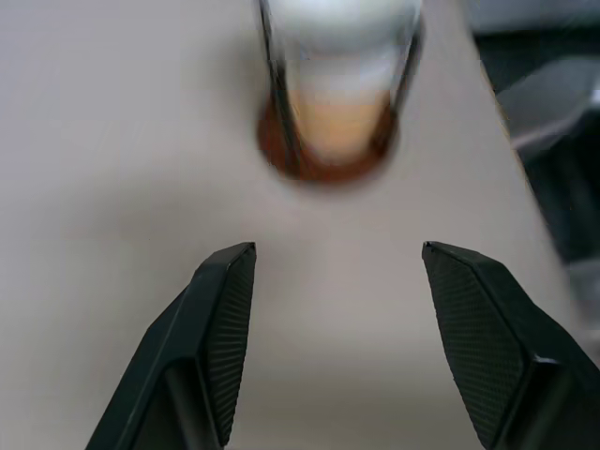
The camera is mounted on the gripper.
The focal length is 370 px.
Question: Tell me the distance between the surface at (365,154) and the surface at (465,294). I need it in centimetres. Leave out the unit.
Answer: 19

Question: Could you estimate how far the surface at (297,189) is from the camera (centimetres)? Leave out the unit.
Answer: 26

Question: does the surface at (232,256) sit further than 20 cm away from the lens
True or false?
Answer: False.

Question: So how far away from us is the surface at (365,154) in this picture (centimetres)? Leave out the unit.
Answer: 26

